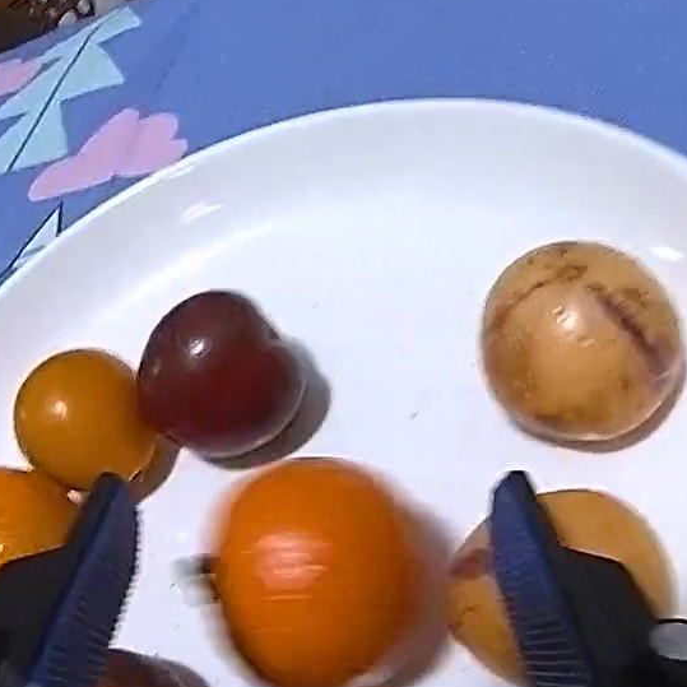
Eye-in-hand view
Give me the width of the tangerine at pixel 315,564, please. (in centimeters) No need to be exact.
Roughly 4 cm

Which of the two, the tangerine at pixel 315,564 or the tan round fruit at pixel 584,356, is further from the camera?
The tan round fruit

